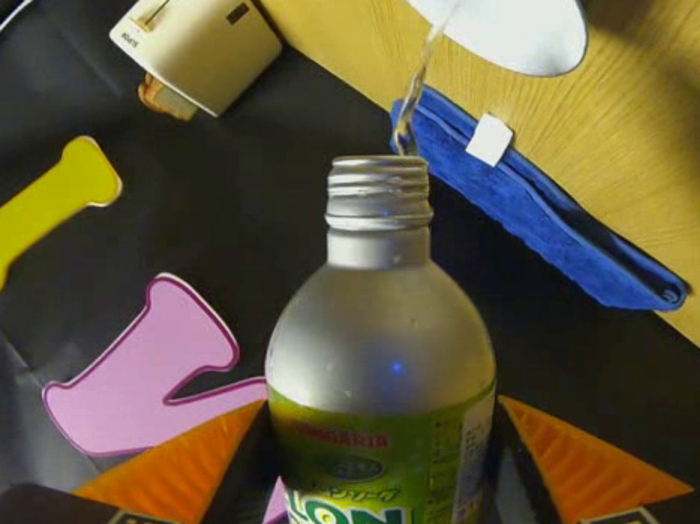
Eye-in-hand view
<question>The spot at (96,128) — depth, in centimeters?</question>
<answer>59.2 centimeters</answer>
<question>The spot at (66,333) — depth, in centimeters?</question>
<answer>53.0 centimeters</answer>
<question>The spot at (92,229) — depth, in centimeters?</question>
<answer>55.6 centimeters</answer>
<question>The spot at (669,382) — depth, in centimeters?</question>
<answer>41.1 centimeters</answer>
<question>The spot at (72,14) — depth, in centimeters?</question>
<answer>56.7 centimeters</answer>
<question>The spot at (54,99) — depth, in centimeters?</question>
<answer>60.3 centimeters</answer>
